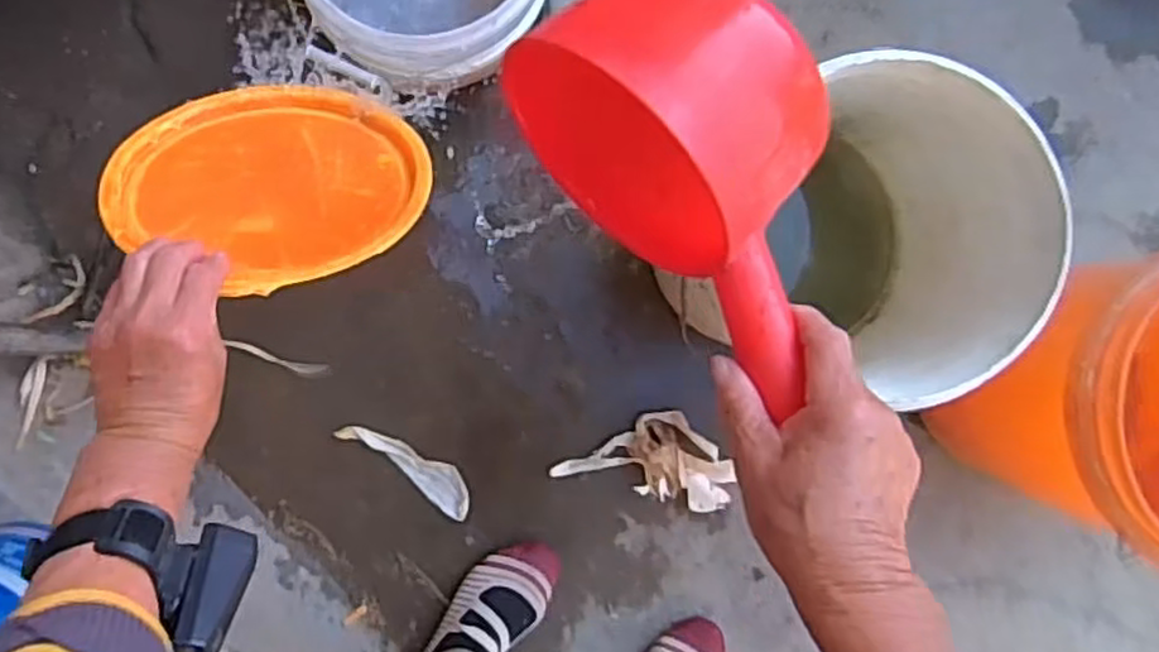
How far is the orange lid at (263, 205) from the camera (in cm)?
64.2
